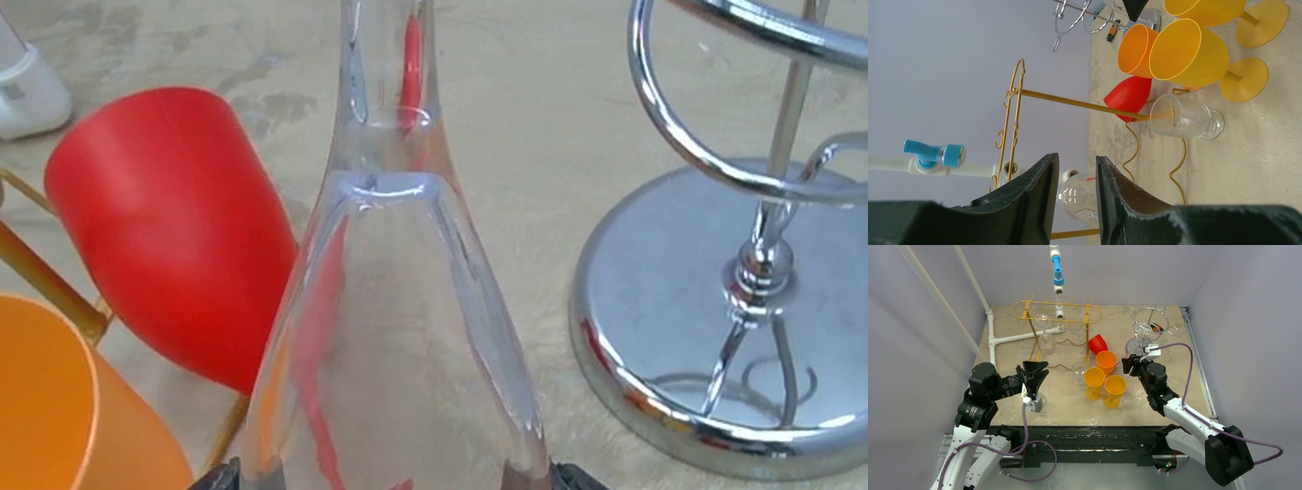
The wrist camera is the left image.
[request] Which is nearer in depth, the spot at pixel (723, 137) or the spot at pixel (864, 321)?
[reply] Pretty sure it's the spot at pixel (864, 321).
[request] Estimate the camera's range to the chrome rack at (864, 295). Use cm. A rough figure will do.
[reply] 29 cm, roughly.
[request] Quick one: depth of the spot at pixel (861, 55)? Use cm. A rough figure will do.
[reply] Depth: 12 cm.
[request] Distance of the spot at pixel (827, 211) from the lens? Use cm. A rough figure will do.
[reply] Approximately 32 cm.
